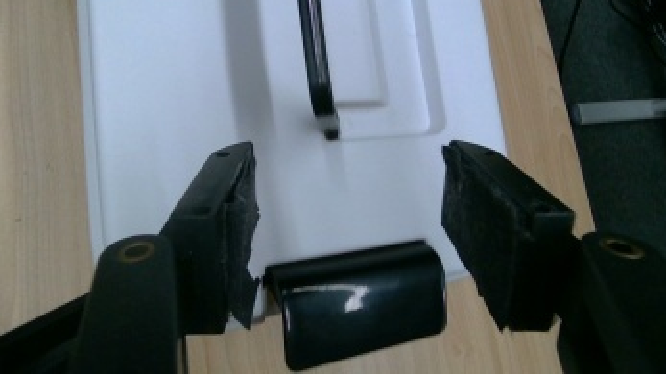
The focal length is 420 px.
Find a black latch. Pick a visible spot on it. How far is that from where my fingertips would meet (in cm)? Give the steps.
Where the fingertips would meet: pixel (347, 167), depth ~ 11.2 cm
Black latch: pixel (361, 309), depth ~ 15.0 cm
Ahead = object depth - fingertip depth = 15.0 - 11.2 = 3.8 cm
Right of the fingertips ~ 0.8 cm
Down from the fingertips ~ 5.4 cm
Straight-line distance = sqrt(ahead**2 + right**2 + down**2) = sqrt(3.8**2 + 0.8**2 + 5.4**2) = 6.7 cm
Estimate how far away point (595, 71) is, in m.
1.32
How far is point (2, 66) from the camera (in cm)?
26.1
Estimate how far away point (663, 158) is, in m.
1.37
